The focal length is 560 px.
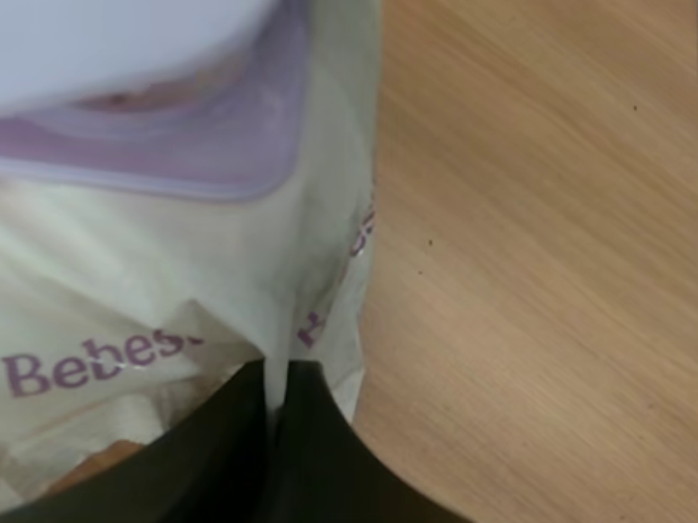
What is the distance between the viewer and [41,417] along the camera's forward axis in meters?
0.137

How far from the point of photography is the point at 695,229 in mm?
244

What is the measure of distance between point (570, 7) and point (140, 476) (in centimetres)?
30.2

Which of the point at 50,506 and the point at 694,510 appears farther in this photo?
the point at 694,510

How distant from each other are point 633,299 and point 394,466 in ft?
0.396

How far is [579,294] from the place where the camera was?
0.683 ft

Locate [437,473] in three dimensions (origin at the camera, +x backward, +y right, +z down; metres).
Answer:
(-0.164, 0.026, 0.062)

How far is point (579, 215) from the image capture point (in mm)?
225

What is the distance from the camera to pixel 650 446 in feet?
0.628

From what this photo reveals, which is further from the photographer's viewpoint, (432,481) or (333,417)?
(432,481)

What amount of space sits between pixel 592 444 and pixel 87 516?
16.8 centimetres

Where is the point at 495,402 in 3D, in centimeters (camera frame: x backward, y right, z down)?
(-17.9, 4.7, 4.5)

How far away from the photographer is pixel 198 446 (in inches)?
3.33

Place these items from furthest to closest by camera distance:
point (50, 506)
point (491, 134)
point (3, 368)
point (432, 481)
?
point (491, 134), point (432, 481), point (3, 368), point (50, 506)

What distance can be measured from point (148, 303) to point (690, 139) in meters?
0.266

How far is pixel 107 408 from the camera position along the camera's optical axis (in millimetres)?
139

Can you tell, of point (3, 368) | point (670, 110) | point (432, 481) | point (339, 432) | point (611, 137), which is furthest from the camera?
point (670, 110)

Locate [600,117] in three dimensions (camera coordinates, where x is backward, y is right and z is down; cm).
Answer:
(-25.5, 11.7, -6.7)

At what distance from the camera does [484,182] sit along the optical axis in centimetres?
21.6

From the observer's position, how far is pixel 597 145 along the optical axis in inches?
9.69

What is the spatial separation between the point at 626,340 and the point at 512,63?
0.132m

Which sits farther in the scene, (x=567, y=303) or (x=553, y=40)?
(x=553, y=40)

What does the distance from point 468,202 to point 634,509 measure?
0.381ft
